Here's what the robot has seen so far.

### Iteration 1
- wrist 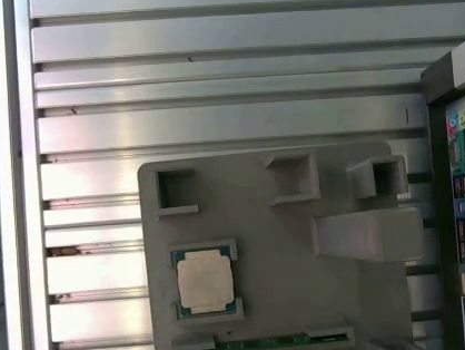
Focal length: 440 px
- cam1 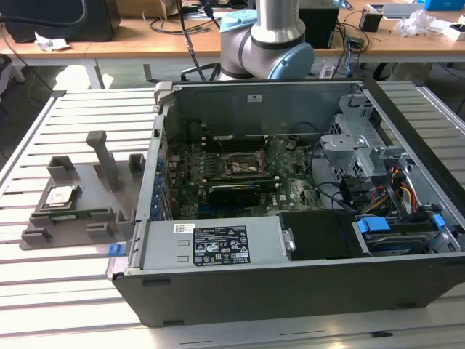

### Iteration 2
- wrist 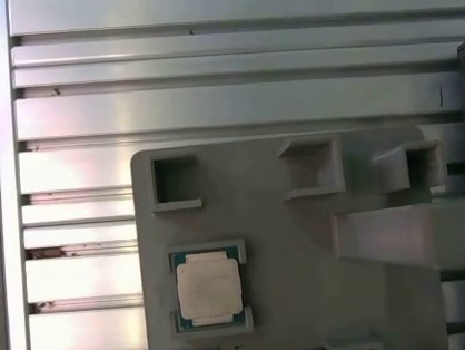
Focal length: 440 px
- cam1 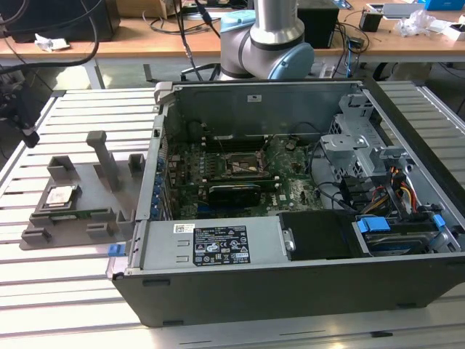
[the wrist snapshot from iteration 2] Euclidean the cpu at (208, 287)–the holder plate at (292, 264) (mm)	65
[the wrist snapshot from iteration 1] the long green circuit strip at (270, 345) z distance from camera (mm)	349
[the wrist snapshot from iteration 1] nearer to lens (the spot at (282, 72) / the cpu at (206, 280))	cpu at (206, 280)
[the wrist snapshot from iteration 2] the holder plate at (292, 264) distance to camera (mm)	319
